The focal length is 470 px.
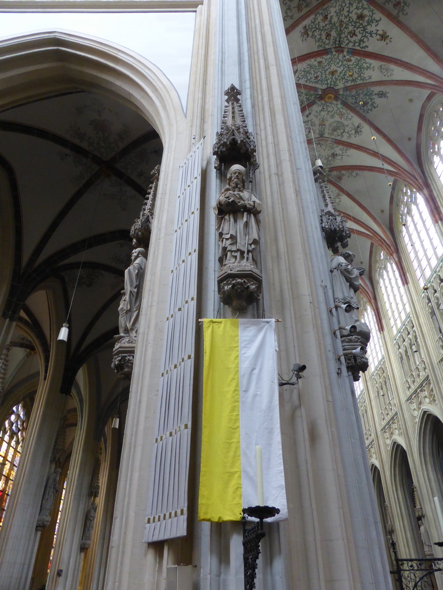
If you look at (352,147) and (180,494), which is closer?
(180,494)

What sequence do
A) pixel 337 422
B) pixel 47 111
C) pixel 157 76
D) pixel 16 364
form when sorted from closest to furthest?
1. pixel 337 422
2. pixel 157 76
3. pixel 47 111
4. pixel 16 364

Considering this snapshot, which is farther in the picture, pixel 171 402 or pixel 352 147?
pixel 352 147

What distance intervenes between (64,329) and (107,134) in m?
4.90

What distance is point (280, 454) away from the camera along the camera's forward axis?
3270 mm

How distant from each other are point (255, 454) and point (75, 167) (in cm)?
1017

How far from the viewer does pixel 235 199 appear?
437 centimetres

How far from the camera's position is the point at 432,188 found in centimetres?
1512

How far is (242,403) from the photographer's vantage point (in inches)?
138

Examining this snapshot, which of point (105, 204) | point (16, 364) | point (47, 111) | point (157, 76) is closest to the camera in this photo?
point (157, 76)

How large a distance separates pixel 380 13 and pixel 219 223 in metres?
12.4

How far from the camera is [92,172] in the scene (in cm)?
1174

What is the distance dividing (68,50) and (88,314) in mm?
8251

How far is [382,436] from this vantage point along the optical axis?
18734mm

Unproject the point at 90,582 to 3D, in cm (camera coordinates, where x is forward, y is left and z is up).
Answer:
(1603, 449, -991)

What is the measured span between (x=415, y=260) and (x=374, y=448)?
824 centimetres

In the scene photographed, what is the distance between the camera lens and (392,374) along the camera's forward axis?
691 inches

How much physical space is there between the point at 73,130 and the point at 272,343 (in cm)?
912

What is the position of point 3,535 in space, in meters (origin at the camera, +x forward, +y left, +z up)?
(10.92, 5.10, -5.64)

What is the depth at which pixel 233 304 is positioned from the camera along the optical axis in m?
4.00

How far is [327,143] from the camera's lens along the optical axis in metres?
16.2

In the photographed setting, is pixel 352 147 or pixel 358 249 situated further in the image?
pixel 358 249

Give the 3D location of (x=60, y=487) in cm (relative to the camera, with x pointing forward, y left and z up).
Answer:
(2230, 771, -920)
